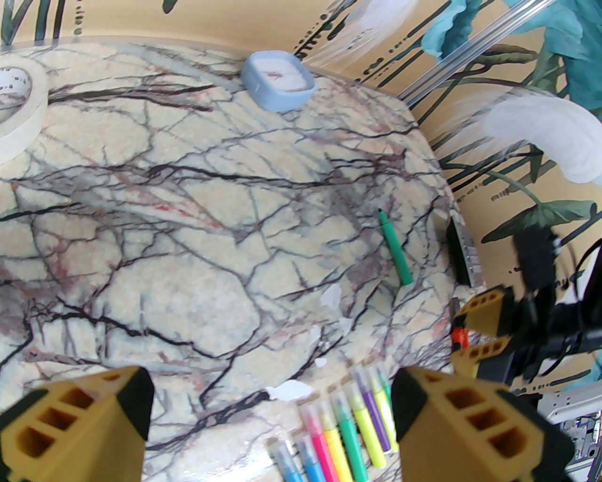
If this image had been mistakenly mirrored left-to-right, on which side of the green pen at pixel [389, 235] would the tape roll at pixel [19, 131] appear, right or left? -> right
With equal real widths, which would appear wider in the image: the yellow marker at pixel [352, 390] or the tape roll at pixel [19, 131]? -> the tape roll
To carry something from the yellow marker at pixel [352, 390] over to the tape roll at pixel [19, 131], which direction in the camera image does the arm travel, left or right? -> left
